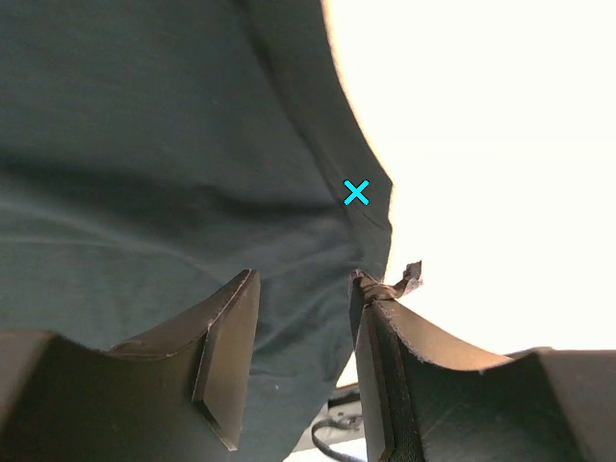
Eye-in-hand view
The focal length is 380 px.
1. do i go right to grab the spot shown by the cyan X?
yes
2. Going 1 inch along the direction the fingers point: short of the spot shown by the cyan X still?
yes
